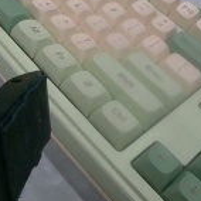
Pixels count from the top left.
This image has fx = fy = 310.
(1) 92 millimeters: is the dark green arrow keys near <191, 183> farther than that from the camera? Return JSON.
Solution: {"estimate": true}
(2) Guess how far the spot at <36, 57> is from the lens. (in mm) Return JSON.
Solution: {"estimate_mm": 171}
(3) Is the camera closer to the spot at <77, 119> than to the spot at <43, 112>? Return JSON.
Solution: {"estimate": false}
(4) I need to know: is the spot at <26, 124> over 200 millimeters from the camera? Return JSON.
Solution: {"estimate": false}
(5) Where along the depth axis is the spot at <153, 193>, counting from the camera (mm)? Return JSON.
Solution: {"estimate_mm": 136}
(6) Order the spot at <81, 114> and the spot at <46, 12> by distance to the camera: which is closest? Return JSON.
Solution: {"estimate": "spot at <81, 114>"}
